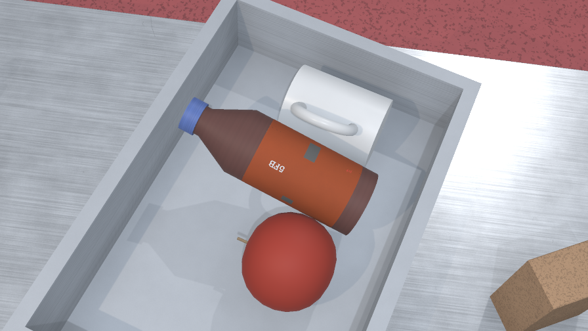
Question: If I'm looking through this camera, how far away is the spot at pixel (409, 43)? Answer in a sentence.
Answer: Its depth is about 1.83 meters.

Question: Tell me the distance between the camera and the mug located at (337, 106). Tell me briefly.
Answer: 0.62 meters from the camera.

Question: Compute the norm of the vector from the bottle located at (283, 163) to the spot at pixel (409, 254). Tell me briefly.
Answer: approx 0.13 meters

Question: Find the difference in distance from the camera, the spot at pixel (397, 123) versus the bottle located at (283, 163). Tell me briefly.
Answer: Roughly 0.14 meters farther from the camera.

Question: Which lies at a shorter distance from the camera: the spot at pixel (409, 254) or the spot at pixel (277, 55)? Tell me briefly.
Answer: The spot at pixel (409, 254), by the look of it.

